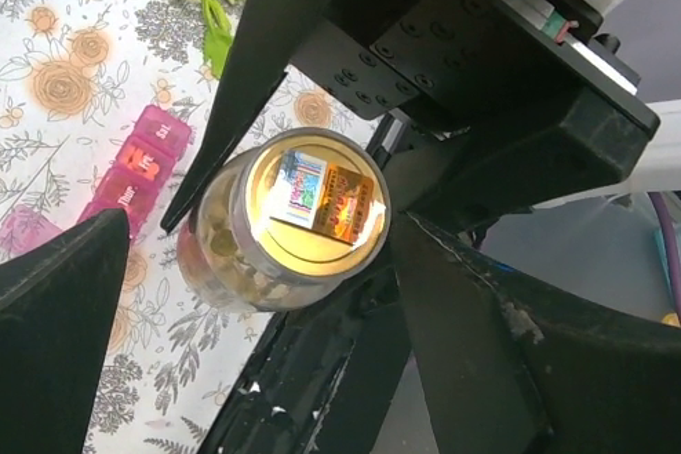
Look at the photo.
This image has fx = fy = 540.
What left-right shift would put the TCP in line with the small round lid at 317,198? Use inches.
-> Right: 0.6 inches
